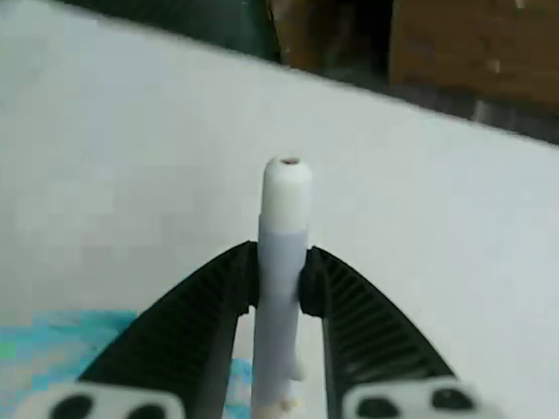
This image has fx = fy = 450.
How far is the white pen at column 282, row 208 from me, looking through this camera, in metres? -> I'd estimate 0.13 m.
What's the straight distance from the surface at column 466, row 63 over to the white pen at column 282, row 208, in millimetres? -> Roughly 1144 mm.
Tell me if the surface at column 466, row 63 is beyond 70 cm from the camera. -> yes
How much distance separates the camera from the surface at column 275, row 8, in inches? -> It's about 43 in away.
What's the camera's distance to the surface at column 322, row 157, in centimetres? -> Looks like 42 cm.
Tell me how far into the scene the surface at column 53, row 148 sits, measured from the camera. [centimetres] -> Approximately 48 cm.
